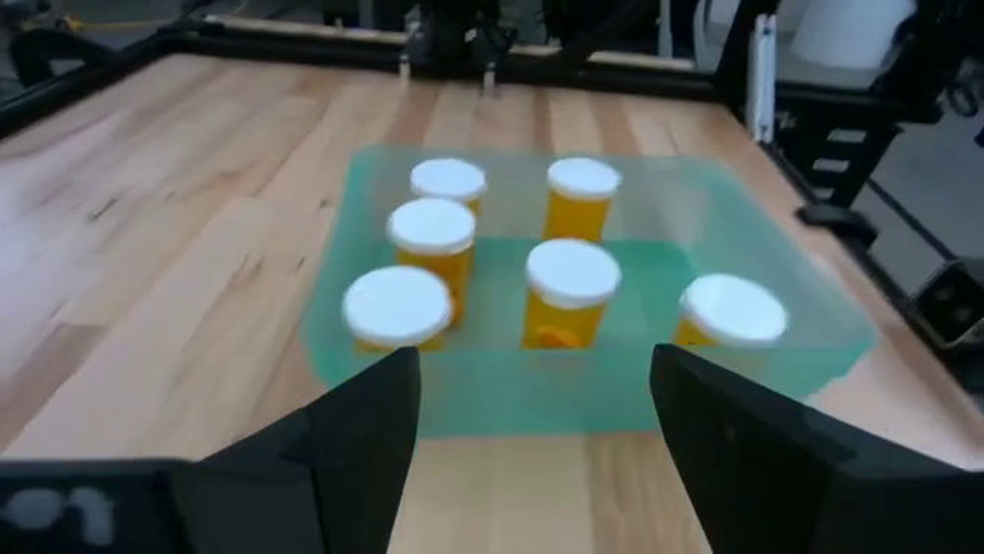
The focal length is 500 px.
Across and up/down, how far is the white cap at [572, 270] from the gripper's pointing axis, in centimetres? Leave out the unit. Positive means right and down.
2.8, 2.4
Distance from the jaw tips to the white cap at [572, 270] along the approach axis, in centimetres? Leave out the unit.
14.1
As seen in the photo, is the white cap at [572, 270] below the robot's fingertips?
no
